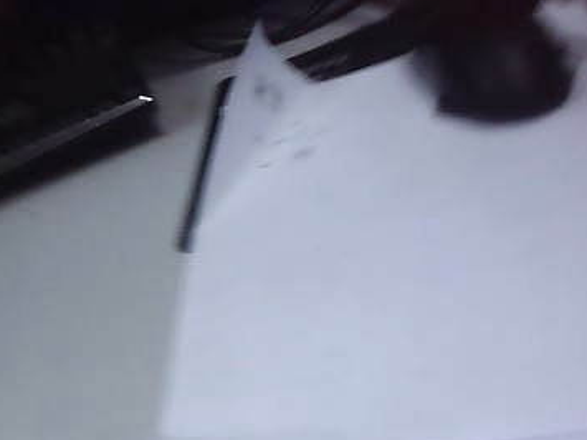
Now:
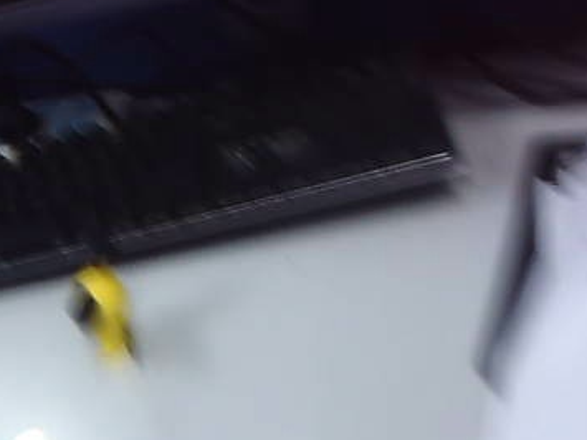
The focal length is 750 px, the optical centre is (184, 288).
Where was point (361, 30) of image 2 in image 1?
[69, 19]
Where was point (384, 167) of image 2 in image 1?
[90, 114]
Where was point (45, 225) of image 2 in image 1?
out of view
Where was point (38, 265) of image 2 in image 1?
out of view
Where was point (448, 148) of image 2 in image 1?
[140, 88]
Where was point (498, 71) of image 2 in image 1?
[191, 38]
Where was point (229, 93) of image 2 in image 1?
out of view
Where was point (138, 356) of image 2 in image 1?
out of view
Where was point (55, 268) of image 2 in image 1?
out of view
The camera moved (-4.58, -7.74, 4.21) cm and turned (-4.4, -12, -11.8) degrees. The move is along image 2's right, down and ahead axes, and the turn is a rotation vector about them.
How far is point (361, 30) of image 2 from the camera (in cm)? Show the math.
In image 1: (69, 19)
Lens distortion: small
With the camera's turn undone = (69, 19) rotated by (4.4, 12, 11.8) degrees = (290, -49)
Parallax in y = -49 - 30 = -79 px
Pixels from centre = -49 - 288 = -337 px
Depth = (focal length × move down - pixels from centre × move ahead) / parallax = (750 × (-7.74) - (-337) × 4.21) / (-79) = (-5805 - (-1418.77)) / (-79) = -4386.23 / (-79) = 55.5 cm
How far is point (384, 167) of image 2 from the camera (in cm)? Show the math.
In image 1: (90, 114)
Lens distortion: small
With the camera's turn undone = (90, 114) rotated by (4.4, 12, 11.8) degrees = (291, 52)
Parallax in y = 52 - 167 = -115 px
Pixels from centre = 52 - 288 = -236 px
Depth = (focal length × move down - pixels from centre × move ahead) / parallax = (750 × (-7.74) - (-236) × 4.21) / (-115) = (-5805 - (-993.56)) / (-115) = -4811.44 / (-115) = 41.8 cm
